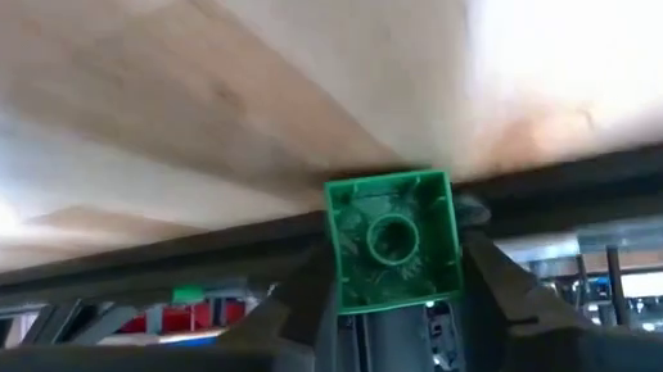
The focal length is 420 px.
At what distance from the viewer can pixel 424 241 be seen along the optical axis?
0.341 feet

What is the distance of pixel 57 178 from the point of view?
0.10 metres

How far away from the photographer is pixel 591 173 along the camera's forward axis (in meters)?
0.12

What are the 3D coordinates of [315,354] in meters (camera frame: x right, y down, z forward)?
(-0.003, 0.030, 0.072)

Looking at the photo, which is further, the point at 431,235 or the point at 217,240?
the point at 217,240

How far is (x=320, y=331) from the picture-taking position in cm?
7.3

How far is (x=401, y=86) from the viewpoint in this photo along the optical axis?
0.240 feet

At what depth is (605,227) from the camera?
0.370 ft

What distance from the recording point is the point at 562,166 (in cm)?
12.0

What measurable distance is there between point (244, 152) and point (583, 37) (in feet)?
0.23

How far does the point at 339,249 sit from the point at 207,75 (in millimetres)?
55

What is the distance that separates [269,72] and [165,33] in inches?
0.65

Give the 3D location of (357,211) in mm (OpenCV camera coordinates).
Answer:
(7, 6, 106)

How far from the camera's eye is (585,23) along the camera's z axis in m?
0.06

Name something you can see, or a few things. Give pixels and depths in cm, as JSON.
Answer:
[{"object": "small green block", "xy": [392, 241], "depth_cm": 10.3}]

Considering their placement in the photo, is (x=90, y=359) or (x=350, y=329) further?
(x=350, y=329)

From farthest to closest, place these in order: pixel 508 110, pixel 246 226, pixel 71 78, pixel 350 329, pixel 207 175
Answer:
pixel 246 226, pixel 350 329, pixel 207 175, pixel 508 110, pixel 71 78

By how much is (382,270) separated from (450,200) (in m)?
0.02
